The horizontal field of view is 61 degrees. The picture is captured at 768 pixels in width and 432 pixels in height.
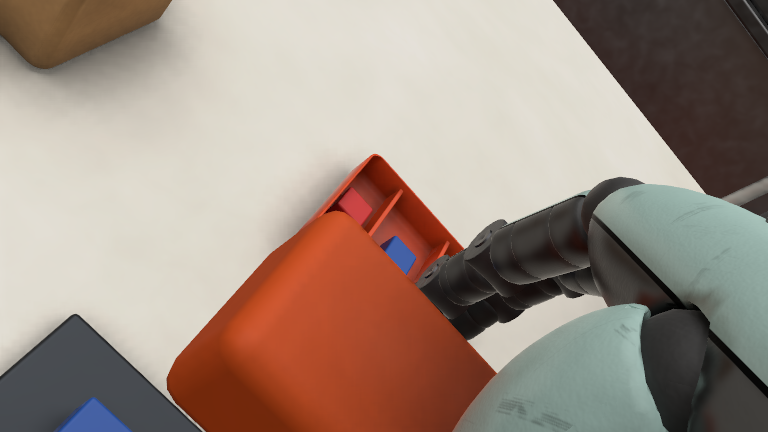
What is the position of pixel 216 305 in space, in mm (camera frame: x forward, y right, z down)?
(405, -104, 56)

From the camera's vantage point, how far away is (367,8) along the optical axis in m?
0.691

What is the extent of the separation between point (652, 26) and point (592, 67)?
4.907ft

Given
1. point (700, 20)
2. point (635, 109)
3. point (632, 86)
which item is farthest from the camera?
point (632, 86)

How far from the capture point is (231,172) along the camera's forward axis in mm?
462

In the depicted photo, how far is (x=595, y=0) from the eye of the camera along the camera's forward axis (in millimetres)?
2403

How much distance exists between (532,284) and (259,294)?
8.9 centimetres

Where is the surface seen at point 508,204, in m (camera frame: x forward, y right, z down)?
(0.700, 0.134, -0.012)

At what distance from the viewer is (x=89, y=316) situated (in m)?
0.350

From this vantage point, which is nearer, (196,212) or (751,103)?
(196,212)

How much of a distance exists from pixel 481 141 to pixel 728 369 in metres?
0.670

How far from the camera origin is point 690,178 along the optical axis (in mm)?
1174

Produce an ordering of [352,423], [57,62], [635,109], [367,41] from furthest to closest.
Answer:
[635,109]
[367,41]
[57,62]
[352,423]

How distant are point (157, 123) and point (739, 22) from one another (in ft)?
7.782

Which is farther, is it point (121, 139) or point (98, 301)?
point (121, 139)

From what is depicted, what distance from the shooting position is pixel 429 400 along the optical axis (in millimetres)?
110

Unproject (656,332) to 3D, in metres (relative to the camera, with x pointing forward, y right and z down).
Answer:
(0.075, 0.031, 0.013)

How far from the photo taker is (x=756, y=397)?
6.1 cm

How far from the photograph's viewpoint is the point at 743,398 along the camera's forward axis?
0.062 meters

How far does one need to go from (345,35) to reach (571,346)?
0.597 metres

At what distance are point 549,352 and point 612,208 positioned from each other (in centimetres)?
3.6

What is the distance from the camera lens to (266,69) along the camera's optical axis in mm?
538
